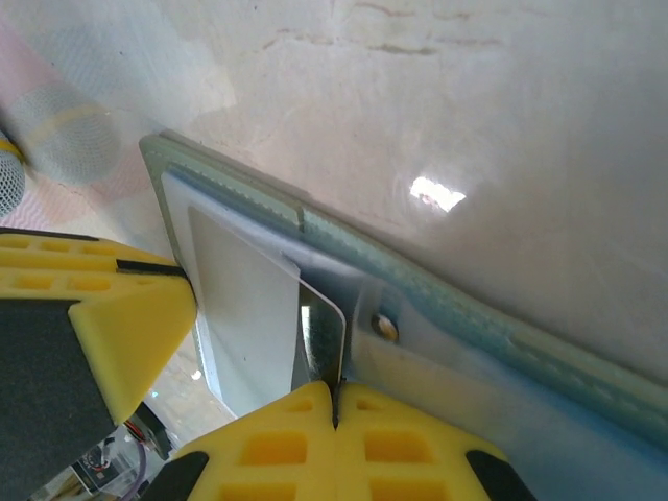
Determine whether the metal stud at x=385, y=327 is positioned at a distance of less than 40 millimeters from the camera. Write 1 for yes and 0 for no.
0

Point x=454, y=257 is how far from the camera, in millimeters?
65 millimeters

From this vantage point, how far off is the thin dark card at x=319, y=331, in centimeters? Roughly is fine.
9 centimeters

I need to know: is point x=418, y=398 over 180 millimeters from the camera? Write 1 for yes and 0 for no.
0

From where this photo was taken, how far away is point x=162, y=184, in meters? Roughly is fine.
0.11 meters

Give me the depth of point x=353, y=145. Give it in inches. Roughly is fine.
3 inches

